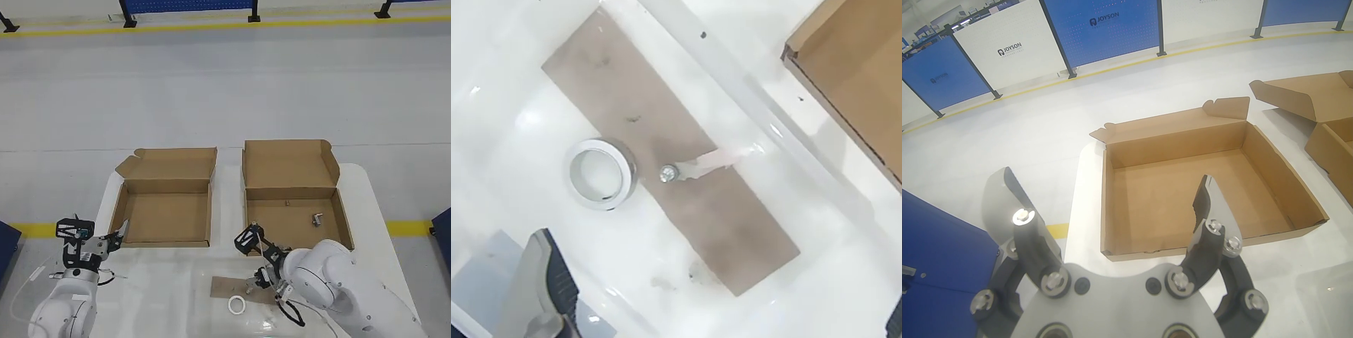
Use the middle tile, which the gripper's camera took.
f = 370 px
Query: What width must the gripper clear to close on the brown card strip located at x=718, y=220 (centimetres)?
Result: roughly 5.8 cm
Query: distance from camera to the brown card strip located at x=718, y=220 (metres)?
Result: roughly 0.269 m
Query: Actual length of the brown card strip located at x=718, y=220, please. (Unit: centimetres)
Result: roughly 21.9 cm
